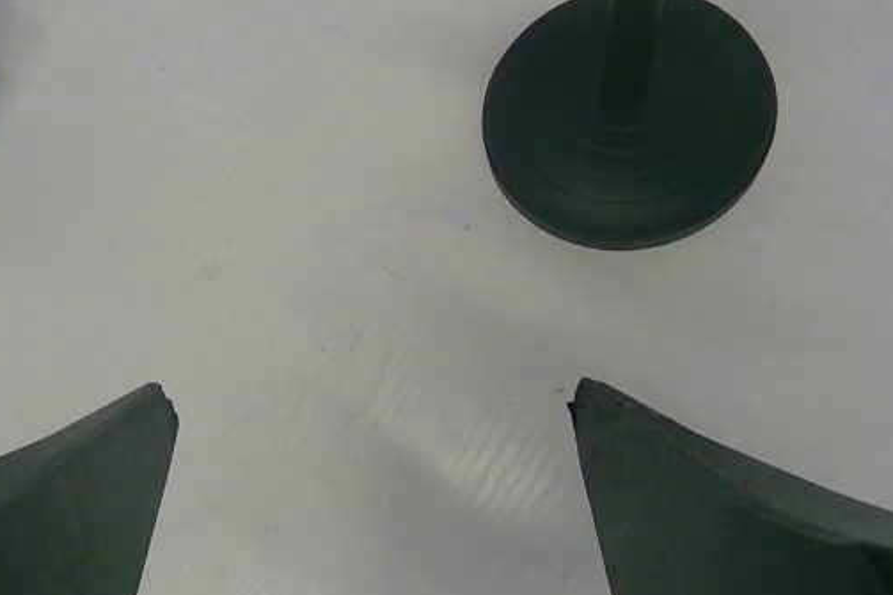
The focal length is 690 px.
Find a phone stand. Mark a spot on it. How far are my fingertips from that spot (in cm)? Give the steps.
Where the fingertips would meet: at (373, 400), depth ≈ 14.9 cm
Phone stand: at (632, 103), depth ≈ 26.2 cm
Ahead = object depth - fingertip depth = 26.2 - 14.9 = 11.3 cm
Right of the fingertips ≈ 9.7 cm
Down from the fingertips ≈ -9.9 cm
Straight-line distance = sqrt(ahead^2 + right^2 + down^2) = sqrt(11.3^2 + 9.7^2 + (-9.9)^2) = 17.9 cm
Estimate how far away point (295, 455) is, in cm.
28.4
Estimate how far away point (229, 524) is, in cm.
28.4
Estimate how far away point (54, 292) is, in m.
0.34
